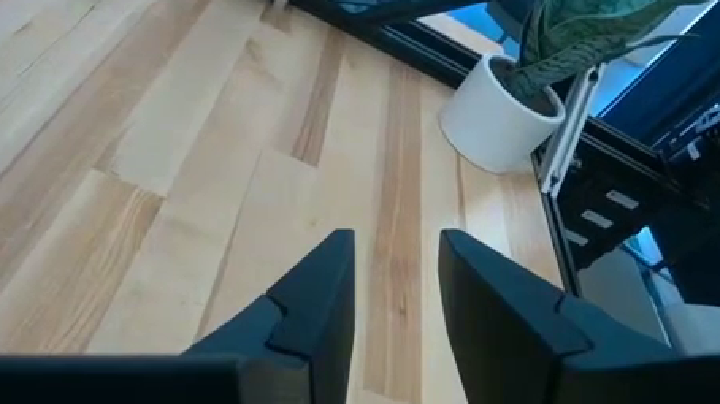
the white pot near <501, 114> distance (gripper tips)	375 millimetres
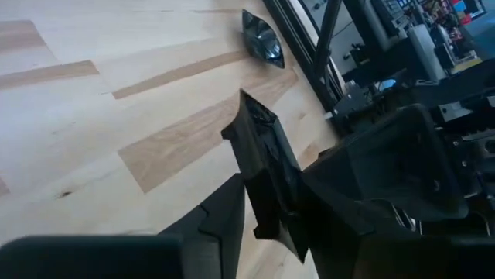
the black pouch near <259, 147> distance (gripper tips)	20 millimetres
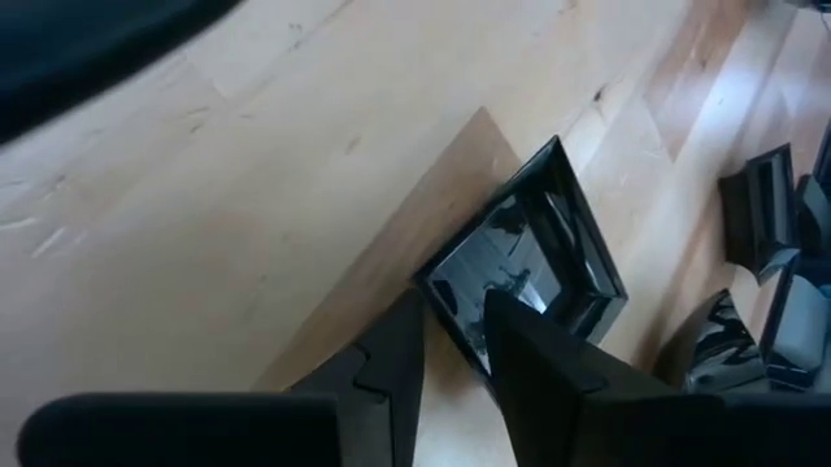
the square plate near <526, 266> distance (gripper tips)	28 millimetres
